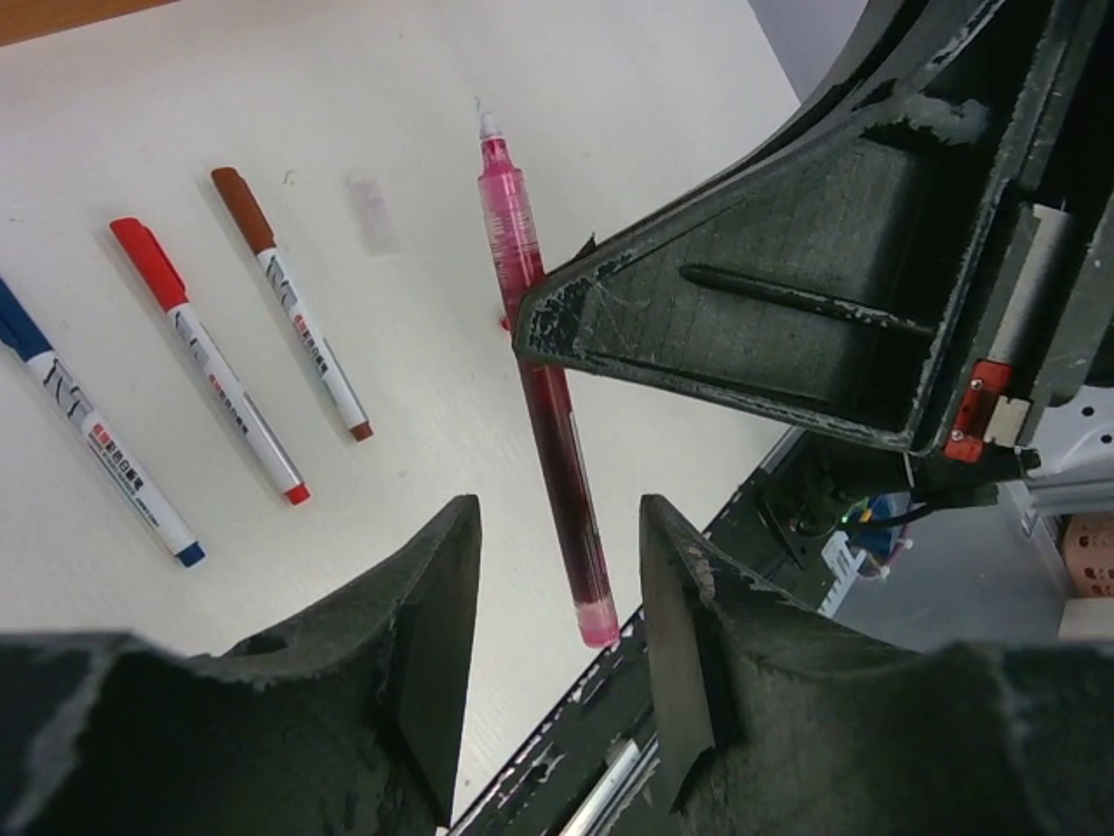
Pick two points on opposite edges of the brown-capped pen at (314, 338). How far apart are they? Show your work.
Actual size: about 14.1 cm
Edge pixels: (221, 167), (368, 437)
Size in the image = sqrt((368 - 221)^2 + (437 - 167)^2) = 307 px
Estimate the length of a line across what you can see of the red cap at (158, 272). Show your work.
Actual size: about 4.0 cm
Edge pixels: (123, 218), (178, 303)
Size in the image = sqrt((178 - 123)^2 + (303 - 218)^2) = 101 px
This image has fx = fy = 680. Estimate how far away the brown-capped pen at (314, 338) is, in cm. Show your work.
Distance = focal length * actual size / size in the image = 680 * 14.1 / 307 = 31.2 cm
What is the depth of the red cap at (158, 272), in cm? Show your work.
Distance = focal length * actual size / size in the image = 680 * 4.0 / 101 = 26.9 cm
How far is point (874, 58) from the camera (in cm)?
14.1
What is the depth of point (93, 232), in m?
0.282
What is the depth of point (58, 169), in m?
0.280
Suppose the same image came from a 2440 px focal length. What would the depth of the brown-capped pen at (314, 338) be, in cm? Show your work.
Distance = focal length * actual size / size in the image = 2440 * 14.1 / 307 = 112.1 cm
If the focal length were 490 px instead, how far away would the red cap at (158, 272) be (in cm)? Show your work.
Distance = focal length * actual size / size in the image = 490 * 4.0 / 101 = 19.4 cm
